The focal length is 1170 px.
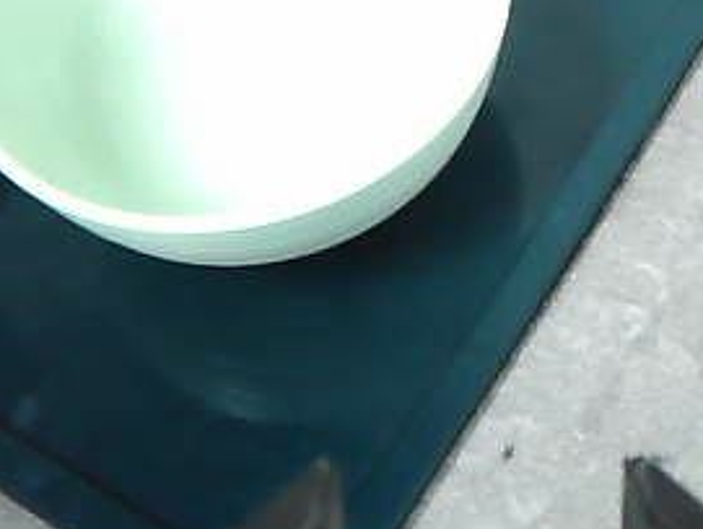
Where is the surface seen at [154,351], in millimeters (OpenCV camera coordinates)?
(-49, 22, 306)

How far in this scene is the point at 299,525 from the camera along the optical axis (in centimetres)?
11.0

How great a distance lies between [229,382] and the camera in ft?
0.978

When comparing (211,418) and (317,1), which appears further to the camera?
(317,1)

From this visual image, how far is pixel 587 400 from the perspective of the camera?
283 millimetres

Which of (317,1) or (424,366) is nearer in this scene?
(424,366)

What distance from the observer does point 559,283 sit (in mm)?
298

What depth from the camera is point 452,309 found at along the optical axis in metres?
0.297

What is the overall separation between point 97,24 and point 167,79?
0.023 m

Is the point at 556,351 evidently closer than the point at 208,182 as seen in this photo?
Yes

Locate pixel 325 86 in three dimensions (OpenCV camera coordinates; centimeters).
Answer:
(-0.7, -4.9, 32.4)

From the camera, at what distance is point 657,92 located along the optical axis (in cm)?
31.2

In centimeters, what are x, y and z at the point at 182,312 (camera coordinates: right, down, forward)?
(-4.3, 1.2, 31.0)

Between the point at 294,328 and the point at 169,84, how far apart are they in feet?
0.252

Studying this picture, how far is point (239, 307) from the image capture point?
30.8 centimetres

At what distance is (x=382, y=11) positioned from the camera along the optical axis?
0.319 meters

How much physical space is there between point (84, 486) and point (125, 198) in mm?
69

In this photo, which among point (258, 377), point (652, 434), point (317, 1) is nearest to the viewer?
point (652, 434)

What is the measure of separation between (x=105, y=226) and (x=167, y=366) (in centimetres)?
6.2

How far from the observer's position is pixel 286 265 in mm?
311

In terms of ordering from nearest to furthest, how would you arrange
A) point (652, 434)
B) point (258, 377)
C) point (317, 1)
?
point (652, 434)
point (258, 377)
point (317, 1)

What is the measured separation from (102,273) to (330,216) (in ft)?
0.296

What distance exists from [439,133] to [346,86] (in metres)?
0.074
